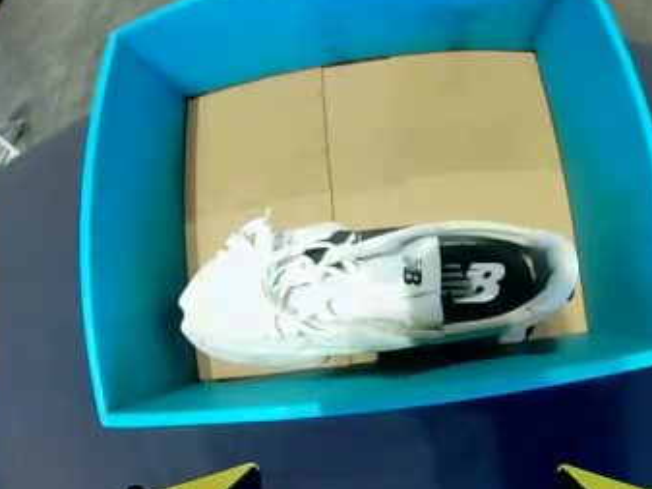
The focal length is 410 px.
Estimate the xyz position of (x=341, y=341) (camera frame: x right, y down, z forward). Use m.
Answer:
(0.009, 0.059, 0.243)

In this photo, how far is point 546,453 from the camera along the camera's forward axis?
28.5 cm

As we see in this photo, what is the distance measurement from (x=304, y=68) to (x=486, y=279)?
26.7 centimetres

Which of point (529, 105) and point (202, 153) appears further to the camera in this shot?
point (202, 153)

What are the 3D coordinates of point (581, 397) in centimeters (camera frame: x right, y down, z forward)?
(22.2, 12.9, 28.8)

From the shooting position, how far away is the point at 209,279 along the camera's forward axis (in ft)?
0.950

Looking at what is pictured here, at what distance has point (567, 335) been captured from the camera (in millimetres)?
290

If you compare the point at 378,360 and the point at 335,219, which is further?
the point at 335,219

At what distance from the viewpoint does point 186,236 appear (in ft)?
1.240

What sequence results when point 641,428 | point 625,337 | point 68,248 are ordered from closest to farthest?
point 625,337
point 641,428
point 68,248

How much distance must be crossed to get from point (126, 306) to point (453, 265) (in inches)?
9.47

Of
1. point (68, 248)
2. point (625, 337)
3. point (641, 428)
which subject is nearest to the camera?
point (625, 337)

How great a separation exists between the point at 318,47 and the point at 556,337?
0.335 metres

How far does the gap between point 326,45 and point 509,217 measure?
0.752 feet

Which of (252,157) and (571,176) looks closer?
(571,176)

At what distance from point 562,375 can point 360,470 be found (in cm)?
21.4

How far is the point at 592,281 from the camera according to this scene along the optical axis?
283 mm

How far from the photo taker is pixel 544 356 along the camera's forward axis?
21.5cm

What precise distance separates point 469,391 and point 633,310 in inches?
5.83

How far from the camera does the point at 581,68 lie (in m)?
0.259

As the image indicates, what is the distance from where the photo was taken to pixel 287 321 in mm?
256

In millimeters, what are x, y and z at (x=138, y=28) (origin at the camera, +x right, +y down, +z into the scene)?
(-160, -182, 275)

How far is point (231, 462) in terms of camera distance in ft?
1.111
